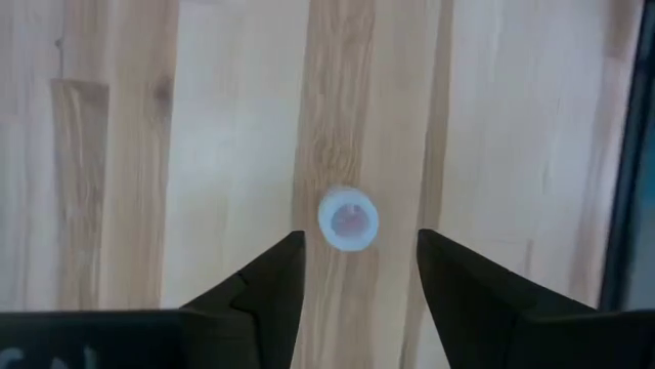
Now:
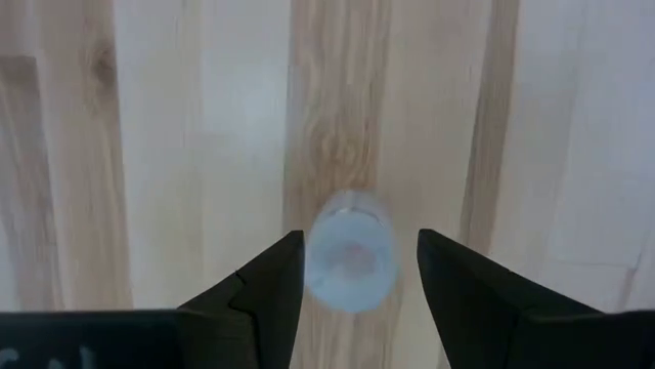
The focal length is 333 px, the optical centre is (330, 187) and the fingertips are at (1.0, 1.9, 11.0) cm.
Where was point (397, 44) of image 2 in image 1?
[375, 86]
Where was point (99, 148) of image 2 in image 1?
[151, 153]
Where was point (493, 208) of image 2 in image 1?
[440, 199]
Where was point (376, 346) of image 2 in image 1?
[358, 307]
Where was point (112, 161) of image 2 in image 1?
[160, 164]
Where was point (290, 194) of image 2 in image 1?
[297, 192]
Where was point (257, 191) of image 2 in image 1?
[273, 190]
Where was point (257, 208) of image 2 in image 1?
[272, 203]
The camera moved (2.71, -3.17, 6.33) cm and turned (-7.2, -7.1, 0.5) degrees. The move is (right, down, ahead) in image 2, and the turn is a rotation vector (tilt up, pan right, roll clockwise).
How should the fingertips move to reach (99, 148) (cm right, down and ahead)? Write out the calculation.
Same point in image 1: (151, 153)
Lens distortion: small
With the camera's turn undone = (151, 153) rotated by (7.2, 7.1, -0.5) degrees = (198, 114)
Parallax in x = 198 − 99 = 99 px
Pixels from centre = 198 − 330 = -132 px
Depth = (focal length × move right − pixels from centre × move ahead) ÷ parallax = (333 × 2.71 − (-132) × 6.33) ÷ 99 = (902.43 − (-835.56)) ÷ 99 = 1737.99 ÷ 99 = 17.6 cm
Right of the camera ≈ -12.4 cm
Down from the camera ≈ -2.1 cm
From the fingertips = (right, down, depth) − fingertips = (-12.4, -2.1, 17.6) − (1.0, 1.9, 11.0) = (-13.4, -4.0, 6.6) cm
Is that point where the fingertips would close? no
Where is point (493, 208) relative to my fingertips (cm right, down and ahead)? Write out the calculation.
Same point in image 1: (440, 199)
Lens distortion: small
With the camera's turn undone = (440, 199) rotated by (7.2, 7.1, -0.5) degrees = (488, 155)
Parallax in y = 155 − 208 = -53 px
Pixels from centre = 155 − 187 = -32 px
Depth = (focal length × move down − pixels from centre × move ahead) ÷ parallax = (333 × (-3.17) − (-32) × 6.33) ÷ (-53) = (-1055.61 − (-202.56)) ÷ (-53) = -853.05 ÷ (-53) = 16.1 cm
Right of the camera = (x − centre x) × depth ÷ focal length = (493 − 330) × 16.1 ÷ 333 = 7.9 cm
Down from the camera = (y − centre y) × depth ÷ focal length = (208 − 187) × 16.1 ÷ 333 = 1.0 cm
From the fingertips = (right, down, depth) − fingertips = (7.9, 1.0, 16.1) − (1.0, 1.9, 11.0) = (6.9, -0.9, 5.1) cm
Is that point where the fingertips would close? no
